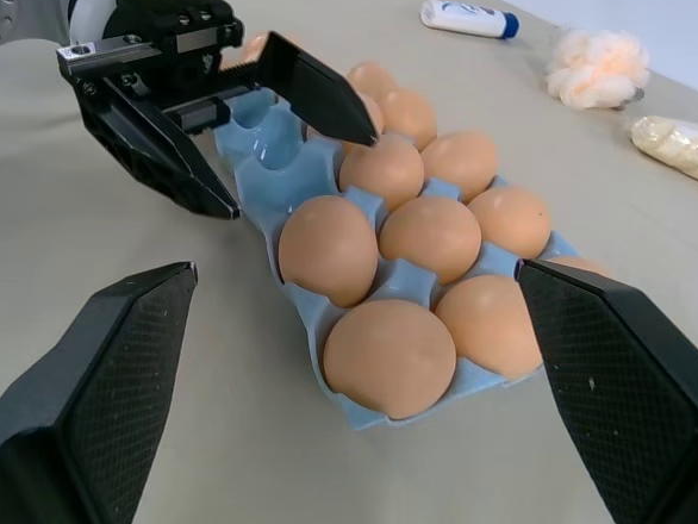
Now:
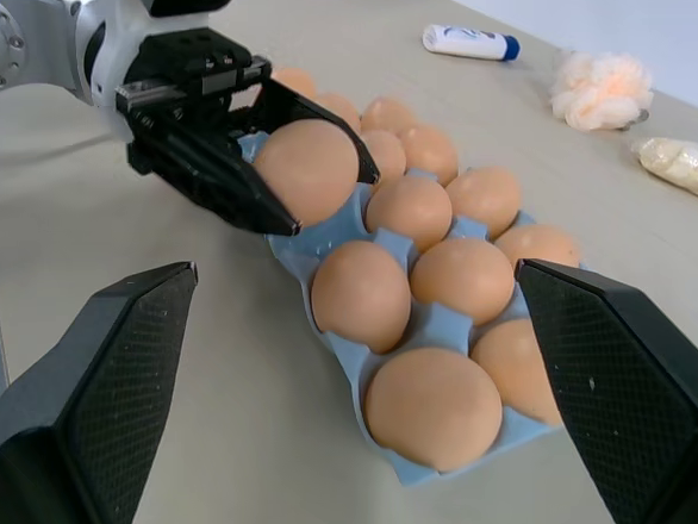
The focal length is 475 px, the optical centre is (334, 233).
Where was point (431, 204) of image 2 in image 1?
[404, 166]
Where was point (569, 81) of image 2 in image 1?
[565, 59]
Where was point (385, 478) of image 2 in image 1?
[339, 426]
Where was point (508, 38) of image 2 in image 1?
[507, 15]
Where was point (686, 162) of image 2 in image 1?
[677, 141]
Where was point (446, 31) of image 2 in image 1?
[444, 6]
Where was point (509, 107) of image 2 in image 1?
[502, 83]
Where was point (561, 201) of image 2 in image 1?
[546, 175]
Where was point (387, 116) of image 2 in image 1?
[371, 81]
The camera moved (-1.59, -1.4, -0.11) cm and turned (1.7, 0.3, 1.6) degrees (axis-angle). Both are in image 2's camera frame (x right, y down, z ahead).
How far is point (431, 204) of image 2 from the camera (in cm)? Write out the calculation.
In image 1: (404, 166)
Lens distortion: small
Corrected for the turn = (404, 166) rotated by (-1.7, -0.3, -1.6) degrees = (400, 178)
Shift in x = 400 - 431 = -31 px
Pixels from centre = 400 - 334 = 66 px
Depth = (focal length * move right - pixels from centre * move ahead) / shift = (475 * (-1.59) - 66 * (-0.11)) / (-31) = (-755.25 - (-7.26)) / (-31) = -747.99 / (-31) = 24.1 cm
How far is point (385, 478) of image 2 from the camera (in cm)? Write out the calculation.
In image 1: (339, 426)
Lens distortion: small
Corrected for the turn = (339, 426) rotated by (-1.7, -0.3, -1.6) degrees = (342, 442)
Shift in x = 342 - 385 = -43 px
Pixels from centre = 342 - 334 = 8 px
Depth = (focal length * move right - pixels from centre * move ahead) / shift = (475 * (-1.59) - 8 * (-0.11)) / (-43) = (-755.25 - (-0.88)) / (-43) = -754.37 / (-43) = 17.5 cm
